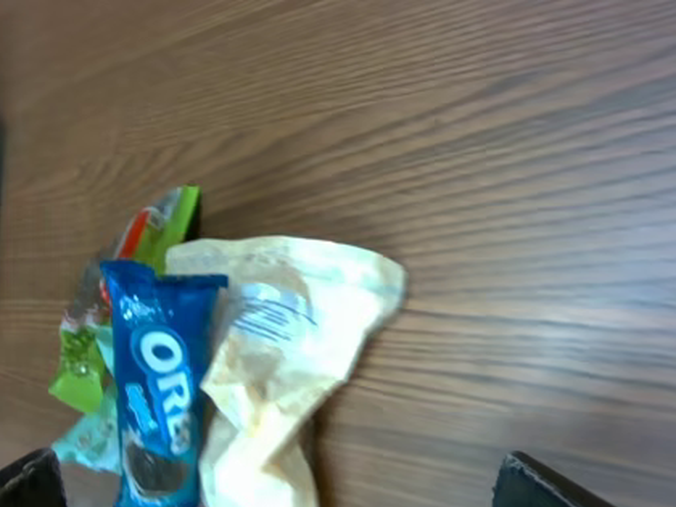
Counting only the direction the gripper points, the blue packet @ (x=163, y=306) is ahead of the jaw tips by 153 mm.
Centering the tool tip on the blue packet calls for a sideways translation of 55 mm to the left.
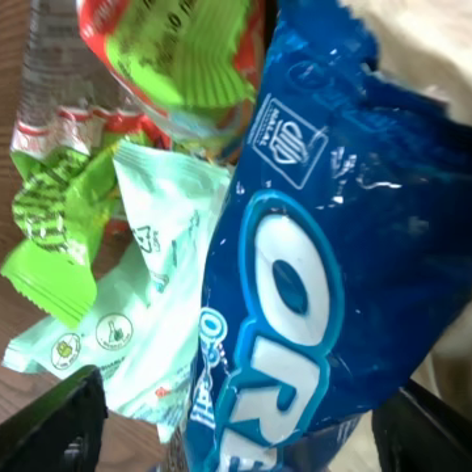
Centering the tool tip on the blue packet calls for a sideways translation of 24 mm to the right.
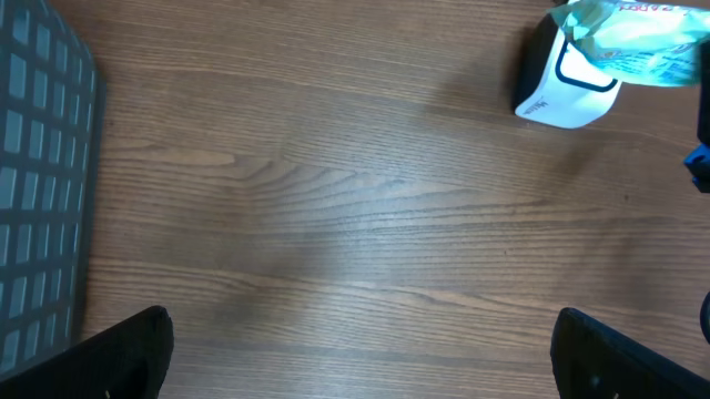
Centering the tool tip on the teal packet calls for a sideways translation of 192 mm to the right.
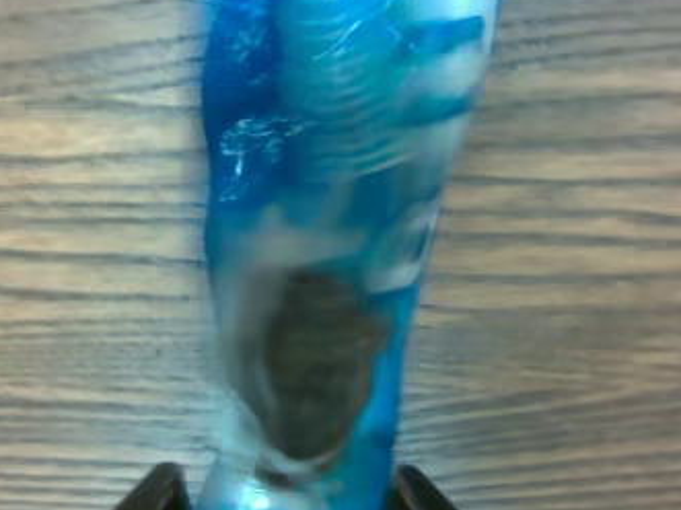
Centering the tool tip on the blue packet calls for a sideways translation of 13 mm to the right.
